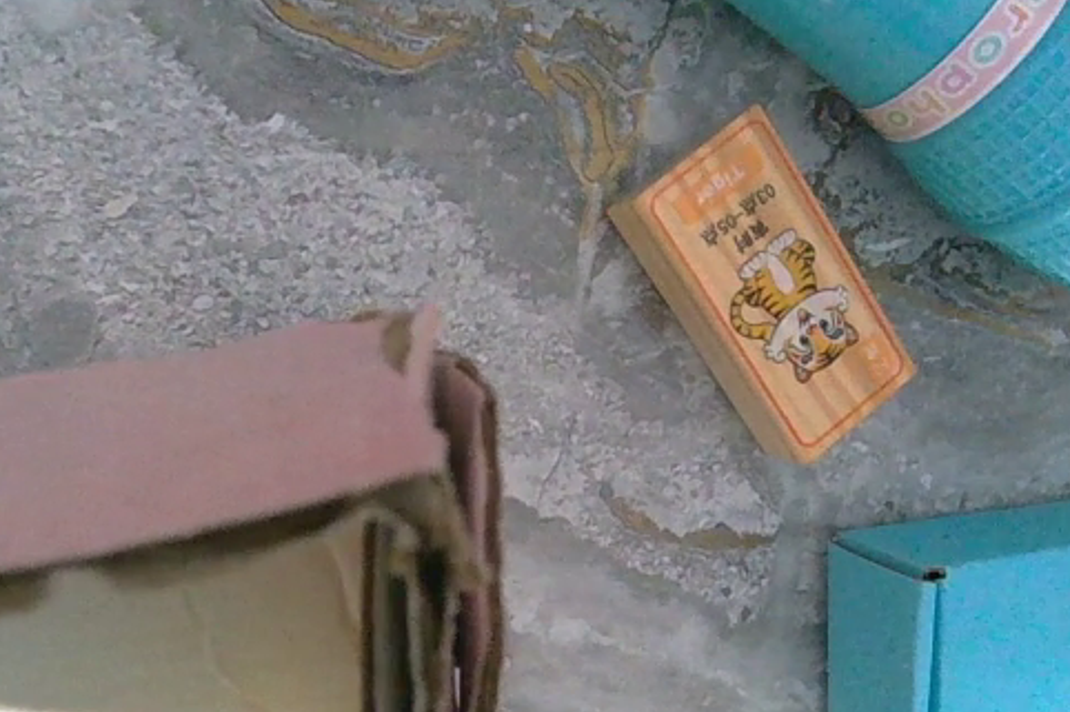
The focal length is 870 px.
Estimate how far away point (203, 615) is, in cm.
15.1
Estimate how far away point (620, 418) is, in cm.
16.8
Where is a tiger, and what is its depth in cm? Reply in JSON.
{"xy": [809, 333], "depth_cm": 15.8}
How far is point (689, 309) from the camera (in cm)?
15.9
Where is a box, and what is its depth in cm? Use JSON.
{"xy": [733, 240], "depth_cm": 15.3}
